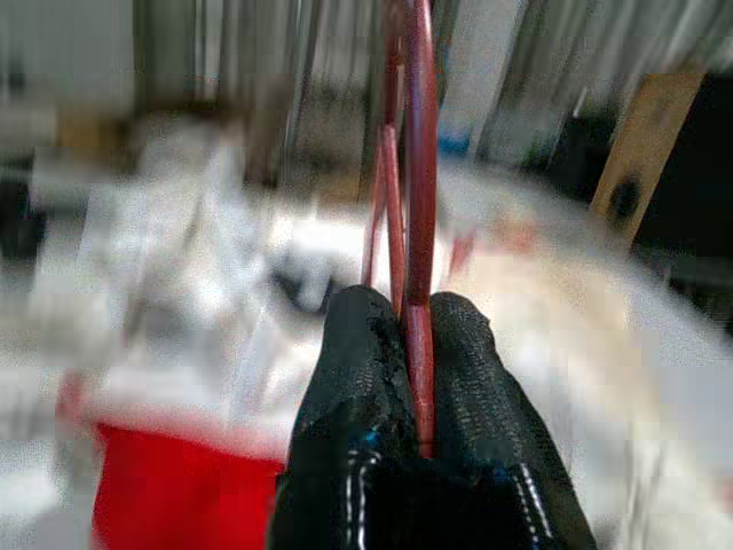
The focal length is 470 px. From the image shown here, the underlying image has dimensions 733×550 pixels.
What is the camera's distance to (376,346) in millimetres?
69

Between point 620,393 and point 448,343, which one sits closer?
point 448,343

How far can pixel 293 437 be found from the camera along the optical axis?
0.061 metres

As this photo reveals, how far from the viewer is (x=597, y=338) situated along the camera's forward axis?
1.254 ft

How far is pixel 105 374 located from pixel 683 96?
965 millimetres

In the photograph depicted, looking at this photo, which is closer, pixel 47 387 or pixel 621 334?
pixel 47 387

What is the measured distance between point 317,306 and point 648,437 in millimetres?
217

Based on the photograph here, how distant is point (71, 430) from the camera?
0.865ft

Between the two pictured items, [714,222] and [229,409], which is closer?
[229,409]

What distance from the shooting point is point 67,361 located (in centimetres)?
30.1

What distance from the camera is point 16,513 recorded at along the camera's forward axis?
9.62 inches

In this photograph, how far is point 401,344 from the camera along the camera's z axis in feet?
0.243

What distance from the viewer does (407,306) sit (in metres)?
0.076

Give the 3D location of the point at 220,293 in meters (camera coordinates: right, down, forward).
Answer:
(-0.105, 0.016, 0.326)

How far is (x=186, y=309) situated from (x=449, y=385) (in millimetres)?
281

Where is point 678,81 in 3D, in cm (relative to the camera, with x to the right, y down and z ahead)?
(55.8, -34.3, 82.9)

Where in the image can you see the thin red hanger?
[415, 159]
